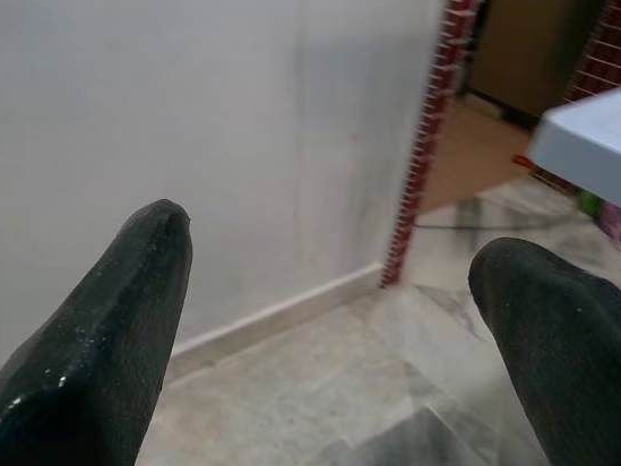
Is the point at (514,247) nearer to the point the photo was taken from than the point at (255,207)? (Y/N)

Y

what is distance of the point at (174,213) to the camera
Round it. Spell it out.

nine centimetres

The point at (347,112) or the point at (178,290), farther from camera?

the point at (347,112)

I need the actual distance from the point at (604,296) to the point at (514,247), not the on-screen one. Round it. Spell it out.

two centimetres

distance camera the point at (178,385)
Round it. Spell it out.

ninety-five centimetres

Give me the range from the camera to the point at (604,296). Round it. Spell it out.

seven centimetres

